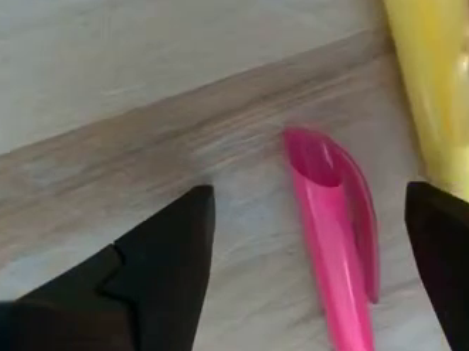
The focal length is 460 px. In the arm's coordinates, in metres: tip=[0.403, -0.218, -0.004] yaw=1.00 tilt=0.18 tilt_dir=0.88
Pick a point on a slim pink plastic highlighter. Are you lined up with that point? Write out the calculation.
Slim pink plastic highlighter: pixel (333, 229)
Where the gripper would land: (305, 199)
Offset right in the image ≈ 0.004 m
Offset up in the image ≈ -0.003 m
Image right, in the arm's axes = (cos(yaw), sin(yaw)) = (cos(1.00), sin(1.00)) = (0.540, 0.841)
Image up, in the arm's axes = (-sin(yaw), cos(yaw)) = (-0.841, 0.540)
Move = offset right · image right + offset up · image up = 0.004 · (0.540, 0.841) + (-0.003) · (-0.841, 0.540) = (0.005, 0.002) m
New position = tip + move = (0.403, -0.218) + (0.005, 0.002) = (0.408, -0.216) m
Length of the move = √(0.005² + 0.002²) = 0.005 m
Lined up (within 0.02 m)? 0.005 < 0.02, so yes
